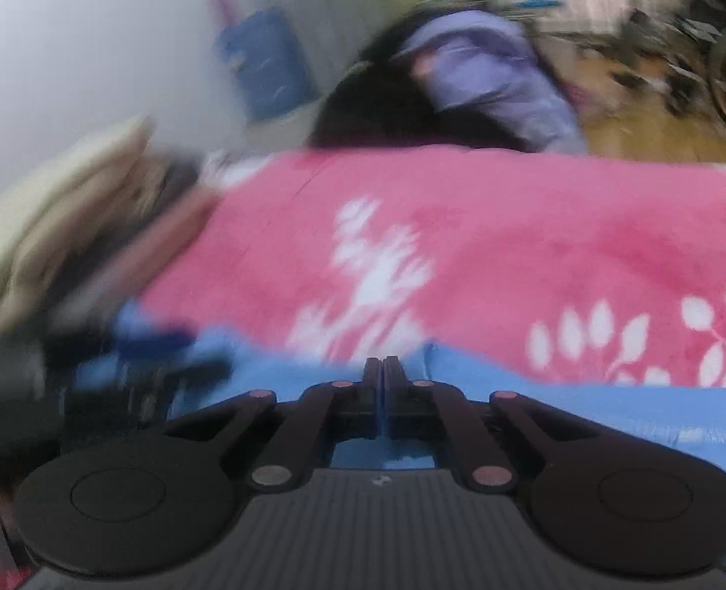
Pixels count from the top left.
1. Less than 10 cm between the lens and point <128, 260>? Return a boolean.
False
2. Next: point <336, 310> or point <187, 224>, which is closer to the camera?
Point <336, 310>
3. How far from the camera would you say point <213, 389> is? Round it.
18 cm
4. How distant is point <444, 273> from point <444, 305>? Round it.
2 cm
